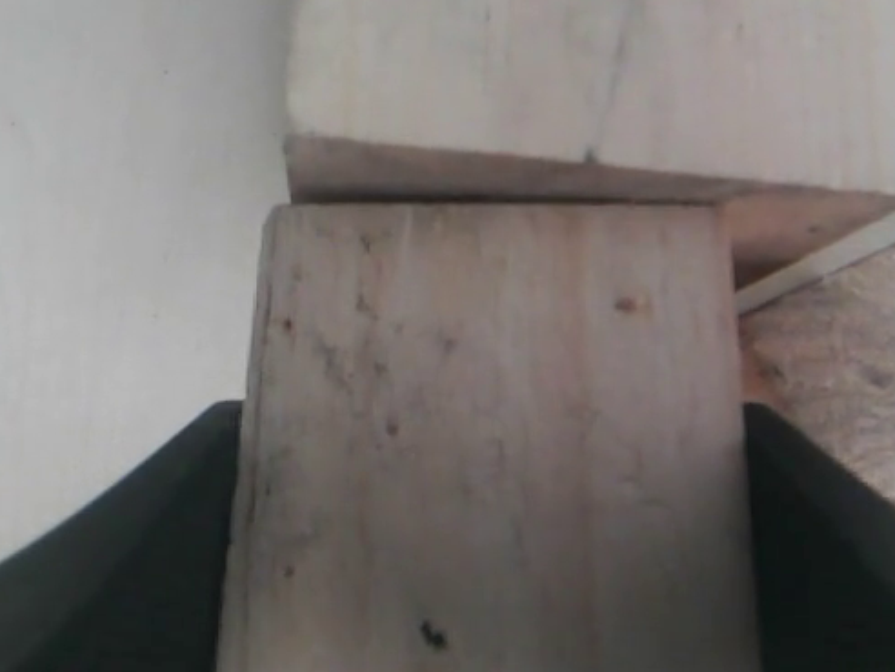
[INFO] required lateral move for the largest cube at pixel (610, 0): right
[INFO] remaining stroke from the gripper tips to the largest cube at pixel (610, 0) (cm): 1
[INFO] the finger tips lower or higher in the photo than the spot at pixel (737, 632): higher
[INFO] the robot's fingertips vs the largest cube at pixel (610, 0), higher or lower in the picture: lower
